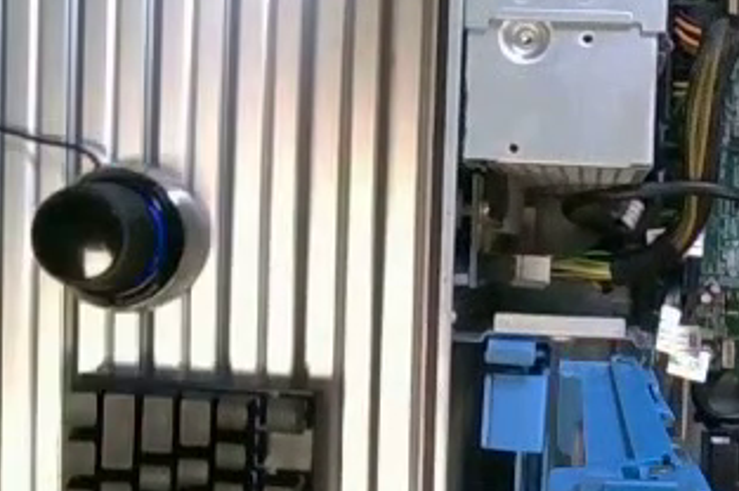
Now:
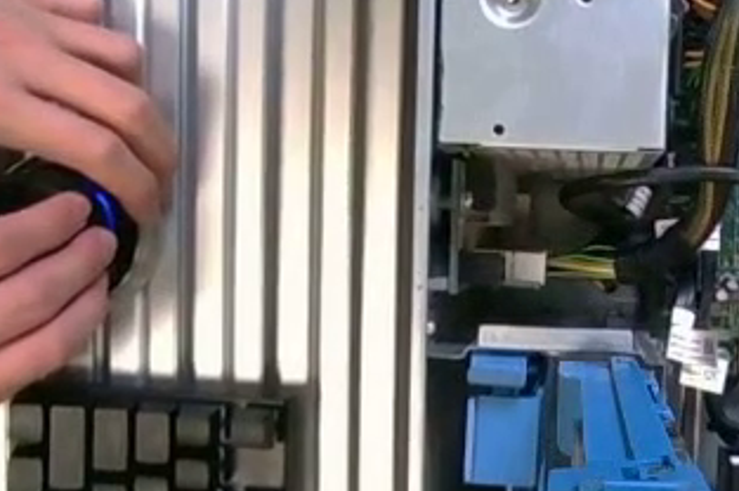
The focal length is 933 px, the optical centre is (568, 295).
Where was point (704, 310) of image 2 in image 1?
[690, 309]
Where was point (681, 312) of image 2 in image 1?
[668, 310]
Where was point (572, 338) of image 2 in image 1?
[574, 326]
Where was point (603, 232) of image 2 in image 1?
[601, 240]
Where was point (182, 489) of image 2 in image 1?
[222, 470]
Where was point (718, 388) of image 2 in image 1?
[702, 377]
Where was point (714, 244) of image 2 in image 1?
[698, 250]
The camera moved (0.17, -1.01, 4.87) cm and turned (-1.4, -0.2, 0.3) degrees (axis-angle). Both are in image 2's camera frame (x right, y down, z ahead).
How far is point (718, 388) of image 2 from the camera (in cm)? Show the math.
Same point in image 1: (702, 377)
Lens distortion: small
Corrected for the turn = (702, 377) rotated by (1.4, 0.2, -0.3) degrees = (705, 353)
Shift in y = 353 − 388 = -35 px
Pixels from centre = 353 − 295 = 58 px
Depth = (focal length × move down − pixels from centre × move ahead) ÷ shift = (933 × (-1.01) − 58 × 4.87) ÷ (-35) = (-942.33 − 282.46) ÷ (-35) = -1224.79 ÷ (-35) = 35.0 cm
